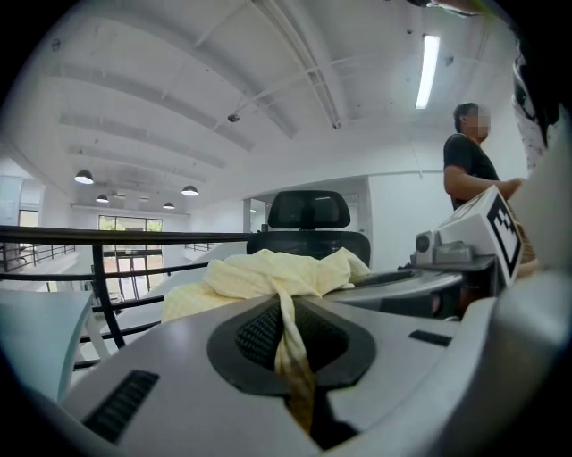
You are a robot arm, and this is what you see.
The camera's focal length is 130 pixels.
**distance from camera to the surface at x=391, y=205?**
2.14 meters

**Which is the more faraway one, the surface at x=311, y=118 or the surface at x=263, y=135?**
The surface at x=263, y=135

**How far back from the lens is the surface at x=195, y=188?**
3.70 meters

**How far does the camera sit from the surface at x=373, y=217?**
2.32 meters

